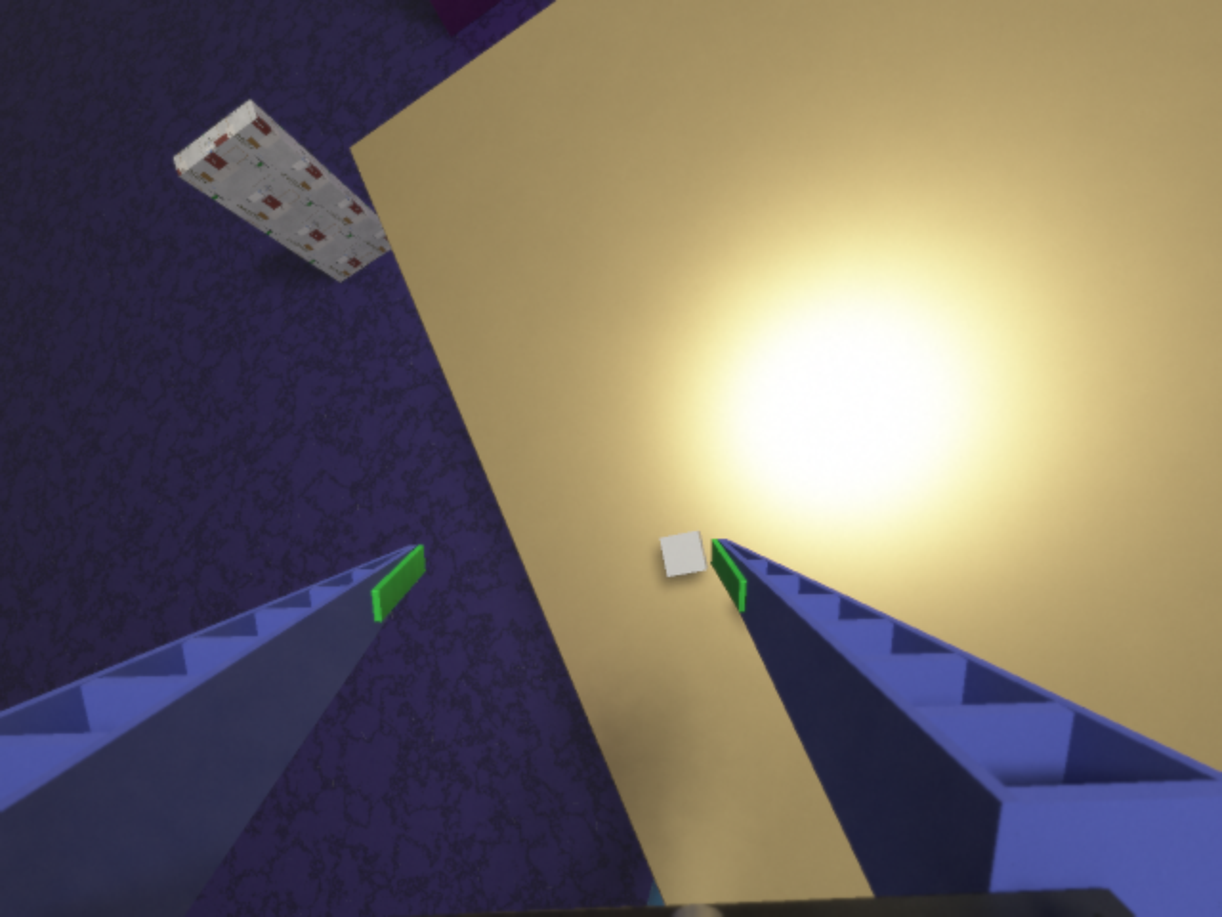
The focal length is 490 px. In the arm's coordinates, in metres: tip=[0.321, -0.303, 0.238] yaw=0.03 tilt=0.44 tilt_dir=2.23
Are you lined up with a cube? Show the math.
Cube: at (684, 553)
Where the gripper would land: (675, 546)
Offset right in the picture ≈ 0.007 m
Offset up in the picture ≈ -0.005 m
Picture right, in the arm's axes = (cos(yaw), sin(yaw)) = (cos(0.03), sin(0.03)) = (1.000, 0.030)
Picture up, in the arm's axes = (-sin(yaw), cos(yaw)) = (-0.030, 1.000)
Move = offset right × picture right + offset up × picture up = 0.007 × (1.000, 0.030) + (-0.005) × (-0.030, 1.000) = (0.007, -0.005) m
New position = tip + move = (0.321, -0.303) + (0.007, -0.005) = (0.328, -0.308) m
Length of the move = √(0.007² + (-0.005)²) = 0.009 m
Lined up (within 0.02 m)? 0.009 < 0.02, so yes
